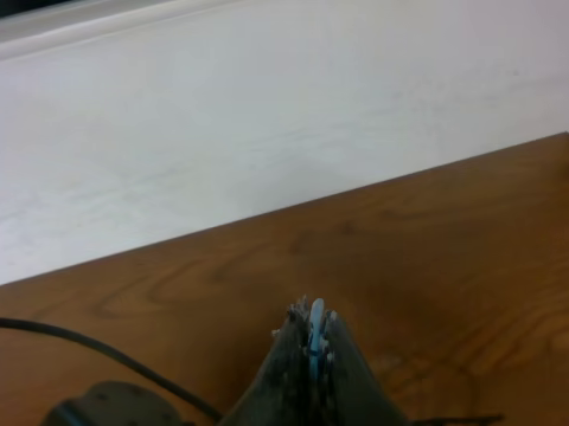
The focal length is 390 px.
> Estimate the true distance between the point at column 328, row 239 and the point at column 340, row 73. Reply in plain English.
Straight-line distance, the point at column 328, row 239 to the point at column 340, row 73: 261 millimetres.
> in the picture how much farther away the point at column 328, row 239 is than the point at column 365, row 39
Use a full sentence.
Along the optical axis, the point at column 328, row 239 is offset behind the point at column 365, row 39 by 137 millimetres.
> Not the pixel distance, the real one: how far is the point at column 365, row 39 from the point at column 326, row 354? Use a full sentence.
The vector from the point at column 365, row 39 to the point at column 326, row 354 has a length of 506 millimetres.
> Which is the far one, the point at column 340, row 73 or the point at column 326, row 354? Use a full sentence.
Measured from the camera, the farther of the point at column 340, row 73 and the point at column 326, row 354 is the point at column 340, row 73.
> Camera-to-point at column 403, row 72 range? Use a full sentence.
The picture puts the point at column 403, row 72 at a depth of 546 millimetres.
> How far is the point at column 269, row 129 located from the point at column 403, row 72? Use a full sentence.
The point at column 269, row 129 and the point at column 403, row 72 sit about 211 millimetres from each other.
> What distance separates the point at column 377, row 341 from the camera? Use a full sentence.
In this image, the depth of the point at column 377, row 341 is roughly 510 millimetres.
